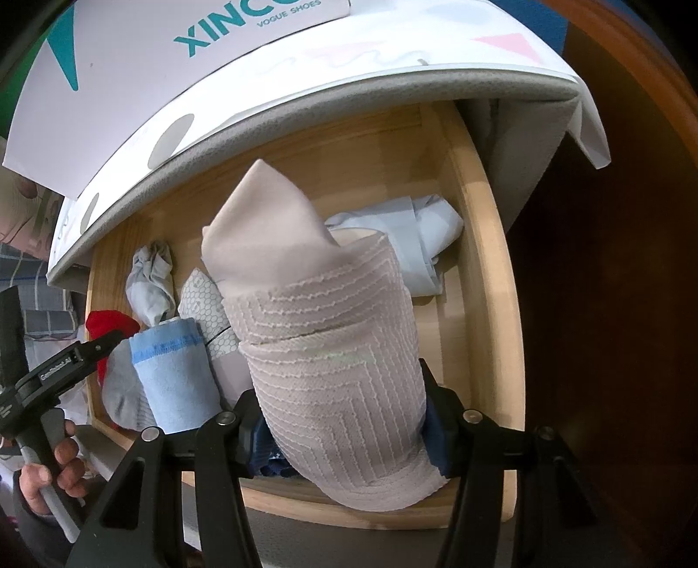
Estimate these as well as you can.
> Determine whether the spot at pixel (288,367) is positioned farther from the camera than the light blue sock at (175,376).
No.
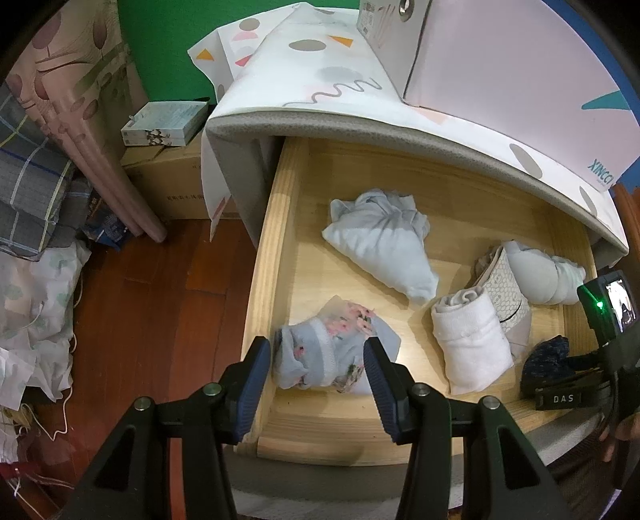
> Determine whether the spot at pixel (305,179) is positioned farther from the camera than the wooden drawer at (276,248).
Yes.
